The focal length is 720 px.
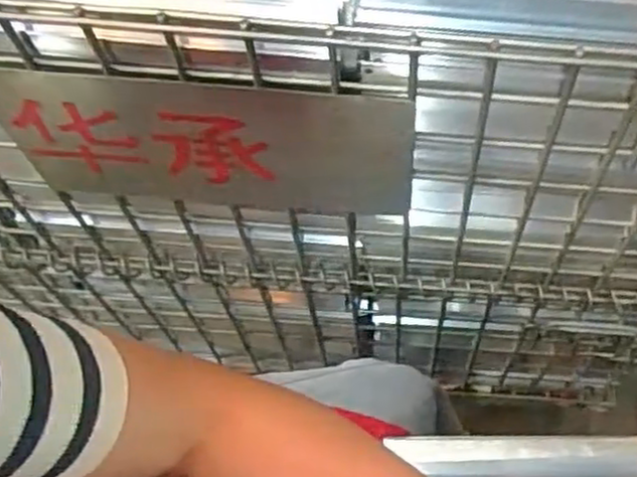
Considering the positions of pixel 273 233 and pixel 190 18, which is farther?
pixel 273 233

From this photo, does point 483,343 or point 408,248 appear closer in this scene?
point 408,248

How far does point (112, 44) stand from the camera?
49.4cm

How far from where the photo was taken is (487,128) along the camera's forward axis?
1.653 feet

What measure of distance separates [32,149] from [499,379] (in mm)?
662

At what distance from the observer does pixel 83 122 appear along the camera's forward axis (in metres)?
0.553

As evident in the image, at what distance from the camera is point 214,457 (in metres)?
0.361

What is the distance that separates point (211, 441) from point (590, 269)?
1.438 feet

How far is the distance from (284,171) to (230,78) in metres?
0.100

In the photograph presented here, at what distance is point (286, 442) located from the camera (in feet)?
1.180

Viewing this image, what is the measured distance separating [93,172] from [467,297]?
1.254 feet

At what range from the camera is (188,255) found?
739 mm

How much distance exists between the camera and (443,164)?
551 millimetres

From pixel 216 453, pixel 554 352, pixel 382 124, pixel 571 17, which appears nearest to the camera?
pixel 216 453

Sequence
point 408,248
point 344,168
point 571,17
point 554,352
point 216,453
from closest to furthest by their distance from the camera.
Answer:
point 216,453 → point 571,17 → point 344,168 → point 408,248 → point 554,352

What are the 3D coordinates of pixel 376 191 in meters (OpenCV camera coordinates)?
(0.049, -0.038, 0.590)

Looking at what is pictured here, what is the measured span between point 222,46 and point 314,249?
264mm

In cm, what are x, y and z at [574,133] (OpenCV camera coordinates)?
(17.9, -7.4, 49.1)

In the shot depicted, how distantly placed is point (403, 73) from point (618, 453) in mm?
353

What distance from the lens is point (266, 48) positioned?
47.8cm

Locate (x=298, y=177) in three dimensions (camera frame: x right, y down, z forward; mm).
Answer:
(-14, -48, 585)

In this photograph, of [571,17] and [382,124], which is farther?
[382,124]

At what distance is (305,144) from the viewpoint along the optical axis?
0.543 metres
